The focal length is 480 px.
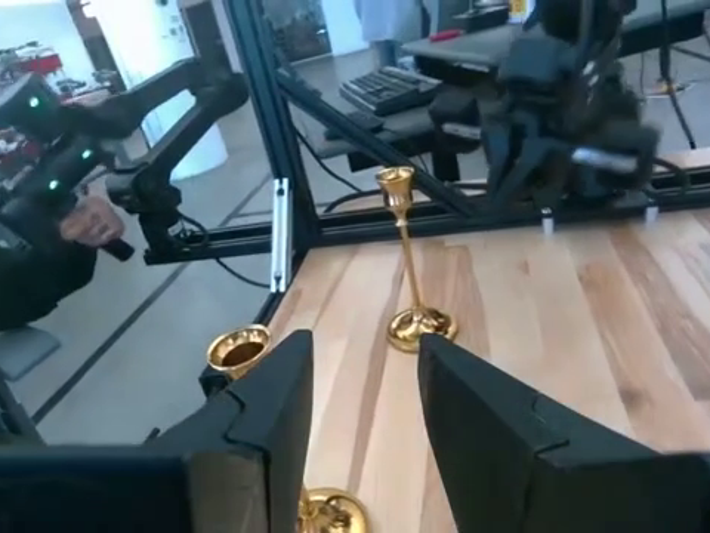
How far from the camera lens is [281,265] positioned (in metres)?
0.590

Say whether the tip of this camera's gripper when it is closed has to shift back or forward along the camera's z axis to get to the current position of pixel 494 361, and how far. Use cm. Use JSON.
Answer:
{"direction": "forward", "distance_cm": 29.3}

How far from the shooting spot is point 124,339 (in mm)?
2132

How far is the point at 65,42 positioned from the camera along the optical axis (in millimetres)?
3549

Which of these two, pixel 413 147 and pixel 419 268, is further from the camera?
pixel 413 147

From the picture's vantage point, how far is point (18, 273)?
0.529m

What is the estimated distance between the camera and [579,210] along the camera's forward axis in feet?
1.843

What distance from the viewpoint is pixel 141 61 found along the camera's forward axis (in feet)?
11.607

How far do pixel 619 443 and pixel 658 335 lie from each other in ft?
1.271

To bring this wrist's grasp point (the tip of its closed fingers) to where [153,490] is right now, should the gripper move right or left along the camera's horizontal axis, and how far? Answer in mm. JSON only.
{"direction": "left", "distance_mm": 17}

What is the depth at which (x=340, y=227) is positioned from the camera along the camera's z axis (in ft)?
2.203

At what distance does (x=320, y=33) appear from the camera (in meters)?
4.175

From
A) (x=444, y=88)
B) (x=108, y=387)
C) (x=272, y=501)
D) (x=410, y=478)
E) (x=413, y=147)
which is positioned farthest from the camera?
(x=108, y=387)

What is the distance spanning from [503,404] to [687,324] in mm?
402

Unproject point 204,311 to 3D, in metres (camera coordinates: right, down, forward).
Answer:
(-0.702, 0.210, 2.200)

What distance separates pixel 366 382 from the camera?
1.348 ft

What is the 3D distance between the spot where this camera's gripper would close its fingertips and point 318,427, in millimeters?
290

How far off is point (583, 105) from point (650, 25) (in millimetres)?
638

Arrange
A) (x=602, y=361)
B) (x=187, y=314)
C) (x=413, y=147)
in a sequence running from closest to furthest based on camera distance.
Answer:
(x=602, y=361) → (x=413, y=147) → (x=187, y=314)

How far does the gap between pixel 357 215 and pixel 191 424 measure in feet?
2.038

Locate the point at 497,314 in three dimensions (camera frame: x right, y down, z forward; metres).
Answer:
(0.131, 0.045, 0.456)

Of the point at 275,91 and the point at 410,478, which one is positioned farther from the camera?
the point at 275,91

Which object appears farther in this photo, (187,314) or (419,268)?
(187,314)

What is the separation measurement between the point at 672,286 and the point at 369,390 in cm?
28.2

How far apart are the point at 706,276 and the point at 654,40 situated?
0.649 metres

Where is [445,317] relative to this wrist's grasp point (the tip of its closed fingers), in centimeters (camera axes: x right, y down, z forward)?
(8.1, 2.9, 34.6)

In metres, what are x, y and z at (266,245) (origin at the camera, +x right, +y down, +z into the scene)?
(-0.126, -0.030, 0.676)
